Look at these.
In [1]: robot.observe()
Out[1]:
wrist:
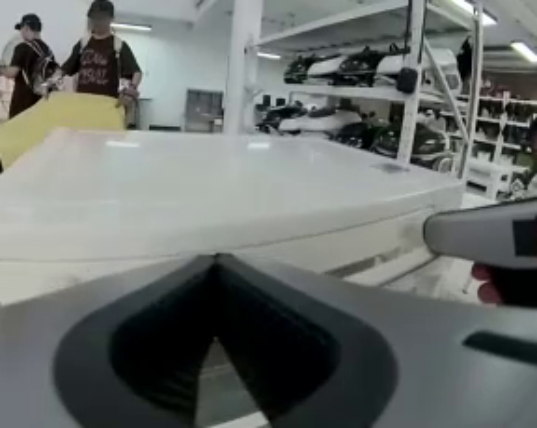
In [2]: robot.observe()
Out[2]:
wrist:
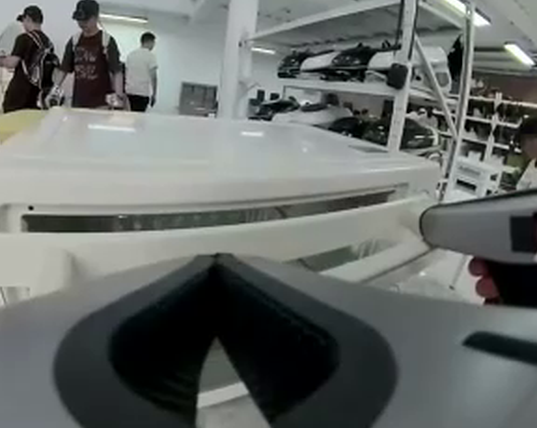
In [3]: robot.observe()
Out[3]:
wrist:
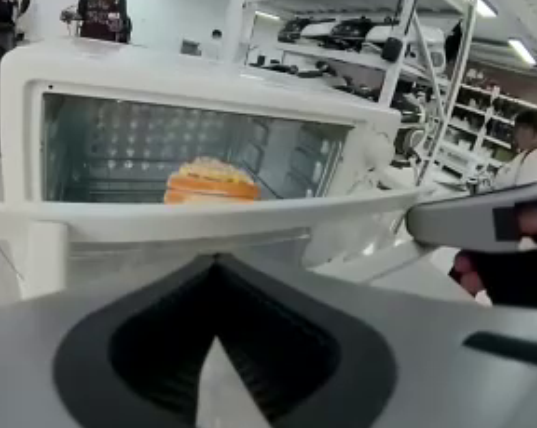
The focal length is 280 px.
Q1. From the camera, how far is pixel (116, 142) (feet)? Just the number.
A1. 1.3

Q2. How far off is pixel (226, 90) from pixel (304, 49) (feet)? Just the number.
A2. 5.8

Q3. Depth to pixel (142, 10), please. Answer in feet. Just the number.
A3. 12.9

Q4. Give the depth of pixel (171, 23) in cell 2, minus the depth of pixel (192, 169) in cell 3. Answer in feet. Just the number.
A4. 13.1

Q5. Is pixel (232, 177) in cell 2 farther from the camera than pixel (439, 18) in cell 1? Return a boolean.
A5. False

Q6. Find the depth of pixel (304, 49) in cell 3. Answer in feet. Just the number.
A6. 5.4

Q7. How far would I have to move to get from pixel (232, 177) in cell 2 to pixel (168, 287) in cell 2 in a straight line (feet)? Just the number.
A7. 0.3

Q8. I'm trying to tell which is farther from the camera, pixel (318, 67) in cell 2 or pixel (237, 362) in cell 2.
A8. pixel (318, 67) in cell 2

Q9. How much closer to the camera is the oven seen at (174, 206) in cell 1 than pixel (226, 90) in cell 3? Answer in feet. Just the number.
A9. 0.2

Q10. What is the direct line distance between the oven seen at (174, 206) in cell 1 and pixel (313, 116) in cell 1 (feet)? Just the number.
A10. 6.6

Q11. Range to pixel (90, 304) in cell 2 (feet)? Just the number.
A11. 0.2

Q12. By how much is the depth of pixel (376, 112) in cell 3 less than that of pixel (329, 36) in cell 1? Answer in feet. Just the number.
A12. 5.1

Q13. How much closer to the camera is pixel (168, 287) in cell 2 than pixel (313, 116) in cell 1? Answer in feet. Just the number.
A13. 6.3

